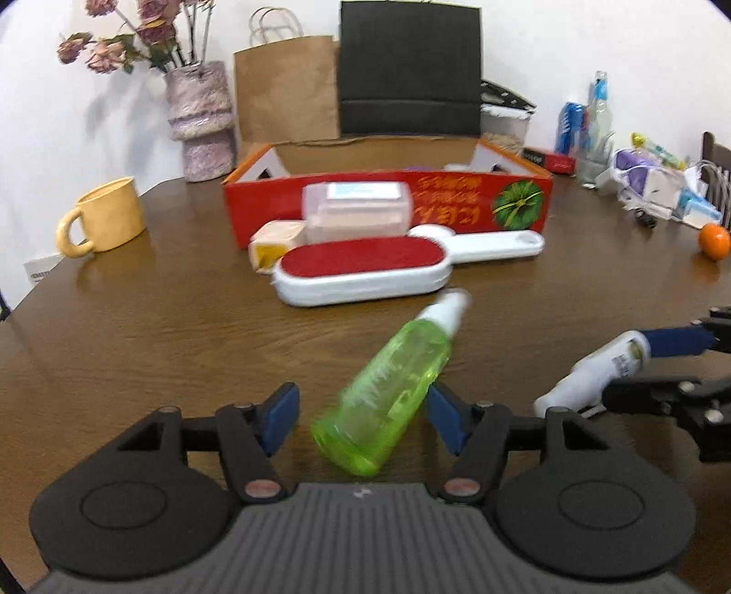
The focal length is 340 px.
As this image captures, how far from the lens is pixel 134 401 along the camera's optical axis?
0.172 meters

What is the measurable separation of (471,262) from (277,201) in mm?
182

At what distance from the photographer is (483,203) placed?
307mm

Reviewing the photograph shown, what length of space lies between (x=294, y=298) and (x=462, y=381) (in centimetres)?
12.4

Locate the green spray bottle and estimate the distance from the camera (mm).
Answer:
[393,384], 141 mm

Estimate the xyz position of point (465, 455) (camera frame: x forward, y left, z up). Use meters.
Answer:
(0.073, -0.024, -0.036)

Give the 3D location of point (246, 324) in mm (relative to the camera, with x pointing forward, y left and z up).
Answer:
(231, 83, -13)

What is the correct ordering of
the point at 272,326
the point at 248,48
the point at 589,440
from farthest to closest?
the point at 248,48
the point at 272,326
the point at 589,440

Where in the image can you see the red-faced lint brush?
(361, 270)

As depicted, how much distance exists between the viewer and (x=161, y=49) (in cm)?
40.6

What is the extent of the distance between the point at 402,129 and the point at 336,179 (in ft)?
1.159

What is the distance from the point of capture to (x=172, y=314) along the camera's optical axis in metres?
0.244

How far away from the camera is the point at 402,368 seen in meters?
0.147

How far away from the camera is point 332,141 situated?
18.83 inches

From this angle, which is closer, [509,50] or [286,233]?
[286,233]

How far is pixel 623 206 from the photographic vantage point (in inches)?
18.22

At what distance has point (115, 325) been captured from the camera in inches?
9.16

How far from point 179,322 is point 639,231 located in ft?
1.903

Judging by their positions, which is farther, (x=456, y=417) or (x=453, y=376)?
(x=453, y=376)
